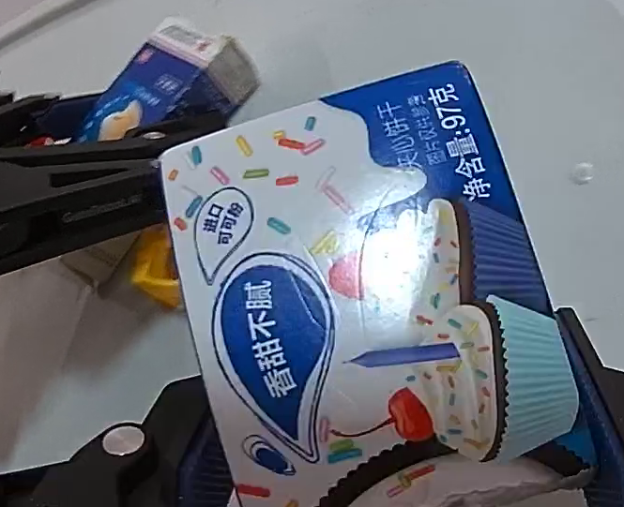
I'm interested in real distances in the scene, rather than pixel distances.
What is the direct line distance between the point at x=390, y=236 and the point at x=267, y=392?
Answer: about 2.9cm
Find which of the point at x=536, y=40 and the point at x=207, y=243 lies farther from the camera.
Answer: the point at x=536, y=40
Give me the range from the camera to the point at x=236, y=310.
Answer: about 8.5cm
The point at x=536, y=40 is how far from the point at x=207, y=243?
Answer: about 17.0cm
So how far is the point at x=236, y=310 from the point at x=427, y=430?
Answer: about 3.3cm
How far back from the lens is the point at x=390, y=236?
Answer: about 8.5cm
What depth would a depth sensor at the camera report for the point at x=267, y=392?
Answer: about 8.2cm
